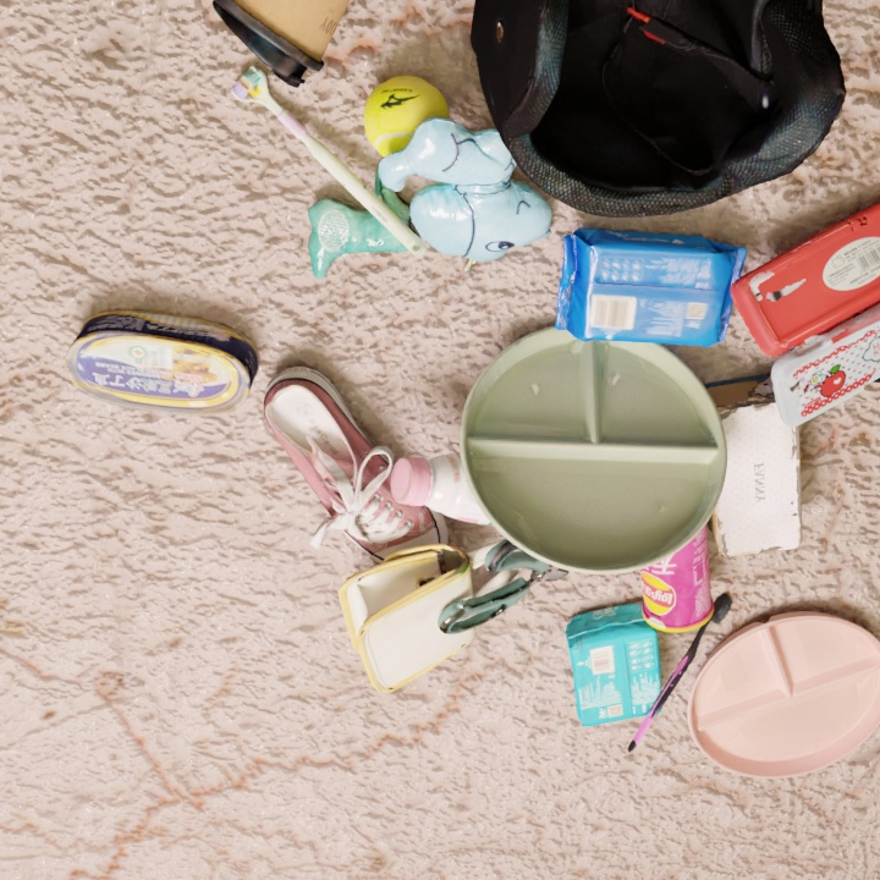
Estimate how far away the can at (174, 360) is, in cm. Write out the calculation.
Endpoints: (68, 350), (256, 375)
Physical size ≈ 15.9 cm
Size in the image = √((256 − 68)² + (375 − 350)²) = 190 px
Focal length ≈ 1120 px
Distance = focal length × physical size ÷ size in the image = 1120 × 15.9 ÷ 190 = 93.7 cm
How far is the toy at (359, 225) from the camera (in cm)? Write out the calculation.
Endpoints: (308, 240), (409, 208)
Physical size ≈ 8.6 cm
Size in the image = √((409 − 308)² + (240 − 208)²) = 106 px
Distance = focal length × physical size ÷ size in the image = 1120 × 8.6 ÷ 106 = 90.9 cm
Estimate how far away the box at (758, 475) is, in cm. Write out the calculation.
Endpoints: (751, 375), (759, 552)
Physical size ≈ 16.7 cm
Size in the image = √((759 − 751)² + (552 − 375)²) = 177 px
Distance = focal length × physical size ÷ size in the image = 1120 × 16.7 ÷ 177 = 105.7 cm
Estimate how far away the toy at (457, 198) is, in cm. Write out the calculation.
Endpoints: (418, 125), (507, 253)
Physical size ≈ 12.2 cm
Size in the image = √((507 − 418)² + (253 − 125)²) = 156 px
Distance = focal length × physical size ÷ size in the image = 1120 × 12.2 ÷ 156 = 87.6 cm
